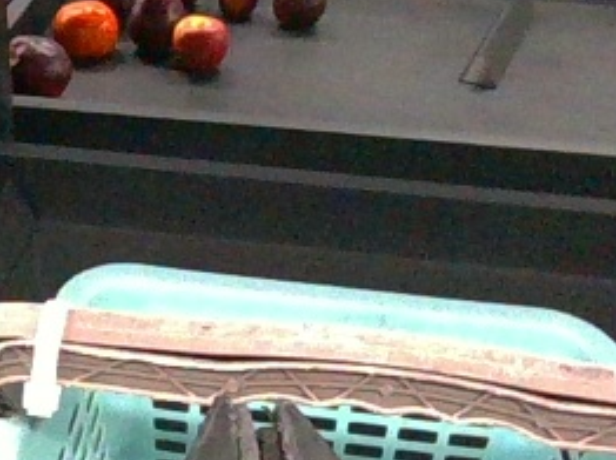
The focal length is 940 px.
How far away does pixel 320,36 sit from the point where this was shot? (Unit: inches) 55.3 inches.
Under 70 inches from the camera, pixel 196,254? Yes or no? Yes.
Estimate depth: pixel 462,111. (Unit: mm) 1208 millimetres.
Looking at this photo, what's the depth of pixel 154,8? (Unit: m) 1.269 metres.
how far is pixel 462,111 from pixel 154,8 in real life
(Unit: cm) 43.2 centimetres.
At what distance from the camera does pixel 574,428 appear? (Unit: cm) 28.9 centimetres.
